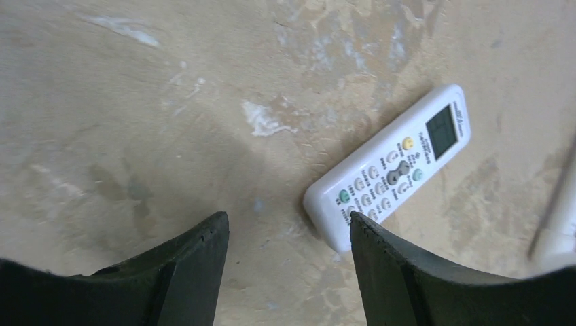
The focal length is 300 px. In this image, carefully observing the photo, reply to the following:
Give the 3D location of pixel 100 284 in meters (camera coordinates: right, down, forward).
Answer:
(-0.032, 0.020, 0.049)

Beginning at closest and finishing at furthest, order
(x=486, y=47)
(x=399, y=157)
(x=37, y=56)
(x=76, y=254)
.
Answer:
(x=37, y=56), (x=76, y=254), (x=399, y=157), (x=486, y=47)

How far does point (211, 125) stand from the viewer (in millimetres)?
144

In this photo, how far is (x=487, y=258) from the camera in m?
0.311

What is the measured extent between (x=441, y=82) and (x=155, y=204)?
0.671 feet

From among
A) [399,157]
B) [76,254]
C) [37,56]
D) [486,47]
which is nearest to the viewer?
[37,56]

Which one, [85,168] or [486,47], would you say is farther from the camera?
[486,47]

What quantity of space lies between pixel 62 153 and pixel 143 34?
0.059m

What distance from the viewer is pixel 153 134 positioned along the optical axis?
133 mm

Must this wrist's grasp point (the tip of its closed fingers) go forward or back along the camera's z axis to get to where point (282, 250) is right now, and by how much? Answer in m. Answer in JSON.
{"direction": "forward", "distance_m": 0.034}

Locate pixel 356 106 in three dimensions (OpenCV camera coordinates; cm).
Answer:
(3.9, -3.8, 18.2)

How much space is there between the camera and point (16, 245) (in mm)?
119

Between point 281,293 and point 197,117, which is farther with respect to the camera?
point 281,293

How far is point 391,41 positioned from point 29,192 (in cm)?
20.1

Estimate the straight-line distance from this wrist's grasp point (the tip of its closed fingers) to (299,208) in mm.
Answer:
33

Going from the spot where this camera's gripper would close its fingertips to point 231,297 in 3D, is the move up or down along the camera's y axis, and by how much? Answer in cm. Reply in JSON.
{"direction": "down", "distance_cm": 5.1}

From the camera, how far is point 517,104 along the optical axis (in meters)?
0.268

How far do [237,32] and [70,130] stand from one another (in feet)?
0.271

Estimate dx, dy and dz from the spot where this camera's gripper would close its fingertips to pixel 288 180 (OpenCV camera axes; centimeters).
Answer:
(-0.1, -1.8, 2.4)

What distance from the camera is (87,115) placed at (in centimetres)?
12.0

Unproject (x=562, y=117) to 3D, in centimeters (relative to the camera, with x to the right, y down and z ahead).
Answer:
(29.0, -5.4, 31.5)

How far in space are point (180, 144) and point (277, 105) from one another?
0.175ft

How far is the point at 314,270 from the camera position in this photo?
0.199 m

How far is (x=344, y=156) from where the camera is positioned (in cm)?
18.8

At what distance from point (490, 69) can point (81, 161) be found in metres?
0.286

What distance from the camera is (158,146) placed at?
0.135 metres

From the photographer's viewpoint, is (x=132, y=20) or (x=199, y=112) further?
(x=199, y=112)
